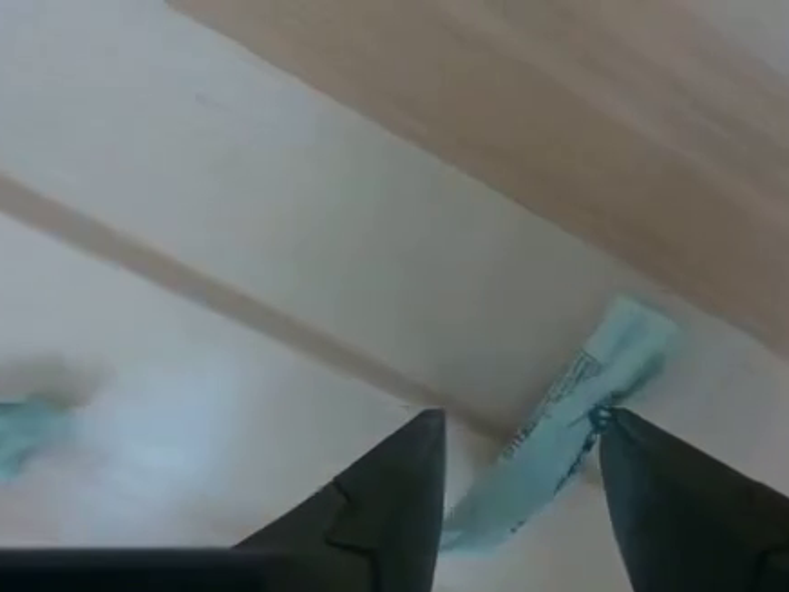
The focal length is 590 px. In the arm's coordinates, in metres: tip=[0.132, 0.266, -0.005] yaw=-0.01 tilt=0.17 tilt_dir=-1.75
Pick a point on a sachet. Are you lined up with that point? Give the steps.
Sachet: at (561, 420)
Going straight down, the gripper lands at: (523, 400)
Error right in the image ~ 0.007 m
Error up in the image ~ -0.004 m
Image right, in the arm's axes = (cos(yaw), sin(yaw)) = (cos(-0.01), sin(-0.01)) = (1.000, -0.010)
Image up, in the arm's axes = (-sin(yaw), cos(yaw)) = (0.010, 1.000)
Move = error right * image right + error up * image up = 0.007 * (1.000, -0.010) + (-0.004) * (0.010, 1.000) = (0.007, -0.004) m
Goal = tip + move = (0.132, 0.266) + (0.007, -0.004) = (0.139, 0.262) m
Length of the move = sqrt(0.007**2 + (-0.004)**2) = 0.008 m
Lined up (within 0.02 m)? 0.008 < 0.02, so yes
